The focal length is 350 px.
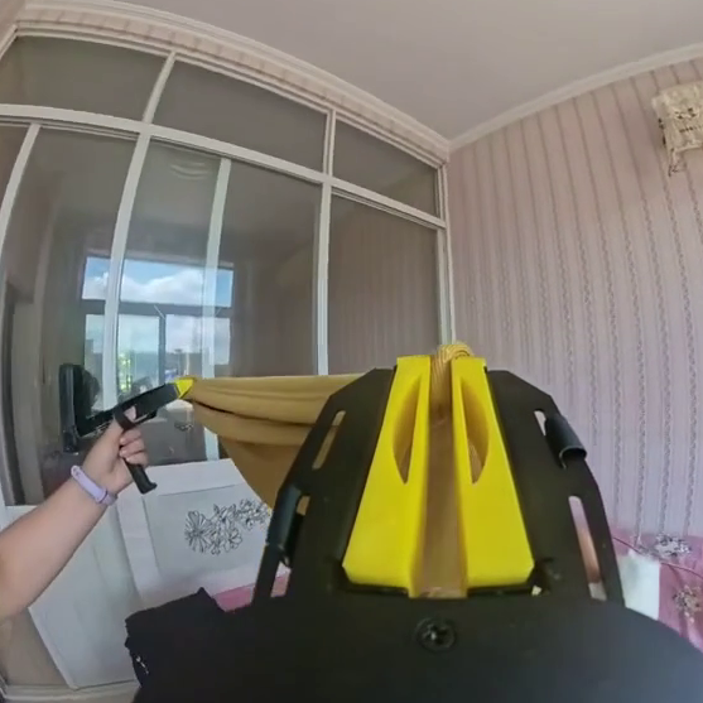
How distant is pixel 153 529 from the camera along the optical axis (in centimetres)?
120.7

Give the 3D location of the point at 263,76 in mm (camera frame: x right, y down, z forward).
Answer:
(-591, -1539, 1675)

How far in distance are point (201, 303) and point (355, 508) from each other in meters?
1.73

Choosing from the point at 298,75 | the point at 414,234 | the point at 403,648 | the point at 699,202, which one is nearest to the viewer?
the point at 403,648

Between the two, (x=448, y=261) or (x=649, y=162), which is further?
(x=448, y=261)

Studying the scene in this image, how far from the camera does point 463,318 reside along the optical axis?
2.26 m

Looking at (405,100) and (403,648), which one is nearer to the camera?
(403,648)

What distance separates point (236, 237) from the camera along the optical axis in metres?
1.71

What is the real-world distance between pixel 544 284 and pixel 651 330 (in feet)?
2.18

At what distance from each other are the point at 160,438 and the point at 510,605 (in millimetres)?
1684

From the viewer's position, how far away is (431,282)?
233.8 cm

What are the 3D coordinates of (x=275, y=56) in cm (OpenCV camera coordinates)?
(-53.8, -167.4, 164.4)

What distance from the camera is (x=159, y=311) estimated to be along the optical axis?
4.981ft

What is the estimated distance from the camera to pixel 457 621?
4.3cm

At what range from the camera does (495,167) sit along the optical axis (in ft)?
6.60

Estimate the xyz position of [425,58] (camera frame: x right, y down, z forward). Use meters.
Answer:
(0.318, -1.653, 1.571)

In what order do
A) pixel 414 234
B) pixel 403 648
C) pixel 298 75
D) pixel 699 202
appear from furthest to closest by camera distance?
1. pixel 414 234
2. pixel 298 75
3. pixel 699 202
4. pixel 403 648

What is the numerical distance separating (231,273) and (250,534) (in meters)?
1.19

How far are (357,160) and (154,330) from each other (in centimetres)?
150.3

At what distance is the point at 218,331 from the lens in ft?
5.46

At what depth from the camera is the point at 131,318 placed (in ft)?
4.76

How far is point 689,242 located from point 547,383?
1.08 m

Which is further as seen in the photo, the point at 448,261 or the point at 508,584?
the point at 448,261
